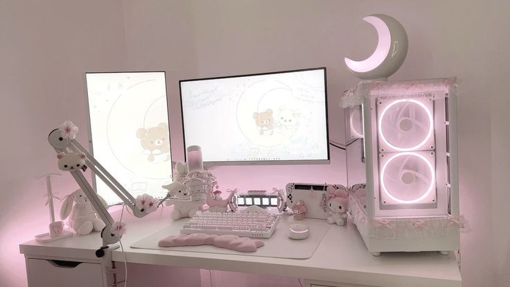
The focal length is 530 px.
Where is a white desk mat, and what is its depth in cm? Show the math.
Pixel: (267, 250)
Edge pixels: (131, 246), (323, 236)
Span in the image = √((323 - 131)² + (246 - 236)²) = 192 px
Physical span ≈ 62.7 cm
Distance from the camera = focal length × physical span / span in the image = 530 × 62.7 / 192 = 173.1 cm
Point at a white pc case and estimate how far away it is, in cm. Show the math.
Pixel: (403, 164)
Edge pixels: (396, 82), (410, 250)
Span in the image = √((410 - 396)² + (250 - 82)²) = 169 px
Physical span ≈ 50.3 cm
Distance from the camera = focal length × physical span / span in the image = 530 × 50.3 / 169 = 157.7 cm
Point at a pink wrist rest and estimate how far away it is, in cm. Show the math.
Pixel: (212, 241)
Edge pixels: (161, 240), (263, 244)
Span in the image = √((263 - 161)² + (244 - 240)²) = 102 px
Physical span ≈ 33.5 cm
Distance from the camera = focal length × physical span / span in the image = 530 × 33.5 / 102 = 174.1 cm
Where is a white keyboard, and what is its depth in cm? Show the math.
Pixel: (233, 224)
Edge pixels: (184, 224), (276, 224)
Span in the image = 276 - 184 = 92 px
Physical span ≈ 32.3 cm
Distance from the camera = focal length × physical span / span in the image = 530 × 32.3 / 92 = 186.1 cm
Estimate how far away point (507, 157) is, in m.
1.910
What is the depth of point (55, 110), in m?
2.155
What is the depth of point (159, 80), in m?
2.225
